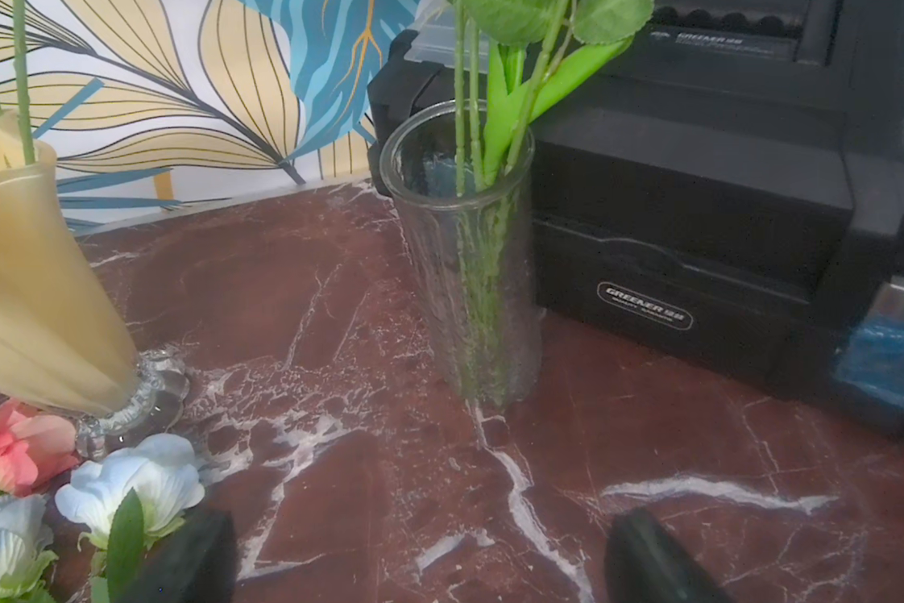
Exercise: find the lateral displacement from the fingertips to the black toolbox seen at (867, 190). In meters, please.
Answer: right: 0.201m
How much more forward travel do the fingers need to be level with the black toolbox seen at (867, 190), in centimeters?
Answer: 16.4cm
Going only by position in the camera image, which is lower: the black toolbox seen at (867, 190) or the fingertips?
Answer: the fingertips
